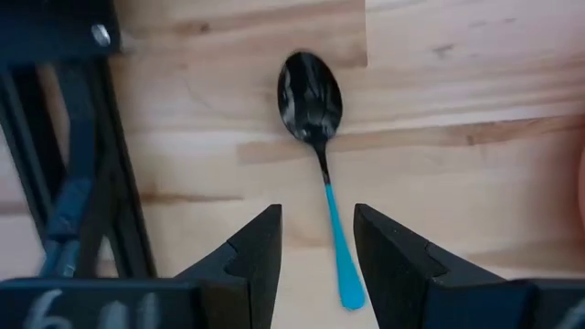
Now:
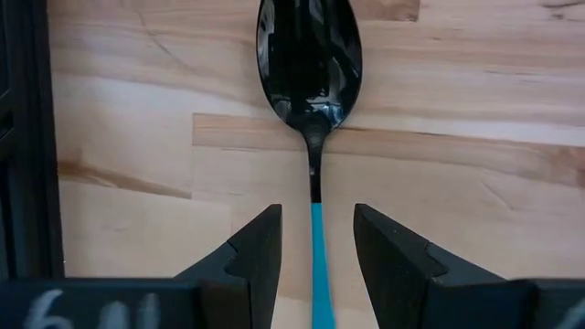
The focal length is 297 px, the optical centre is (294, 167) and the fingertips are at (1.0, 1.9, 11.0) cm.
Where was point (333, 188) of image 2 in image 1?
[336, 173]
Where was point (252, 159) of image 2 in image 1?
[281, 166]
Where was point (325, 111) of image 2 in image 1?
[322, 128]
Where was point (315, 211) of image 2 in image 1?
[328, 190]
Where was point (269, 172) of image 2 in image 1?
[293, 172]
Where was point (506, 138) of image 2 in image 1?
[427, 126]
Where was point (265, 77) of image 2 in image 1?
[285, 113]
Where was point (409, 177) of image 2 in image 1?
[379, 158]
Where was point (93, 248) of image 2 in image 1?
[173, 252]
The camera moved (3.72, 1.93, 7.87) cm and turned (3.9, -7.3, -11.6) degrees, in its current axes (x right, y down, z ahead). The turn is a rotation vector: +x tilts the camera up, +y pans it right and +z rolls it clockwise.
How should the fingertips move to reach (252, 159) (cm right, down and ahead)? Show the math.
In image 1: (281, 166)
Lens distortion: small
Corrected for the turn = (281, 166) rotated by (-3.9, 7.3, 11.6) degrees = (317, 187)
Shift in x = 317 - 252 = 65 px
Pixels from centre = 317 - 294 = 23 px
Depth = (focal length · move right - pixels from centre · move ahead) / shift = (297 · 3.72 - 23 · 7.87) / 65 = (1104.84 - 181.01) / 65 = 923.83 / 65 = 14.2 cm
Right of the camera = (x - centre x) · depth / focal length = (252 - 294) · 14.2 / 297 = -2.0 cm
Down from the camera = (y - centre y) · depth / focal length = (159 - 167) · 14.2 / 297 = -0.4 cm
From the fingertips = (right, down, depth) - fingertips = (-2.0, -0.4, 14.2) - (1.0, 1.9, 11.0) = (-3.0, -2.3, 3.2) cm
Would closing now pinch that exact spot? no
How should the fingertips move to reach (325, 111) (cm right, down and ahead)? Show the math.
In image 1: (322, 128)
Lens distortion: small
Corrected for the turn = (322, 128) rotated by (-3.9, 7.3, 11.6) degrees = (366, 158)
Shift in y = 158 - 111 = 47 px
Pixels from centre = 158 - 167 = -9 px
Depth = (focal length · move down - pixels from centre · move ahead) / shift = (297 · 1.93 - (-9) · 7.87) / 47 = (573.21 - (-70.83)) / 47 = 644.04 / 47 = 13.7 cm
Right of the camera = (x - centre x) · depth / focal length = (325 - 294) · 13.7 / 297 = 1.4 cm
Down from the camera = (y - centre y) · depth / focal length = (111 - 167) · 13.7 / 297 = -2.6 cm
From the fingertips = (right, down, depth) - fingertips = (1.4, -2.6, 13.7) - (1.0, 1.9, 11.0) = (0.4, -4.5, 2.7) cm
Would closing now pinch that exact spot? no
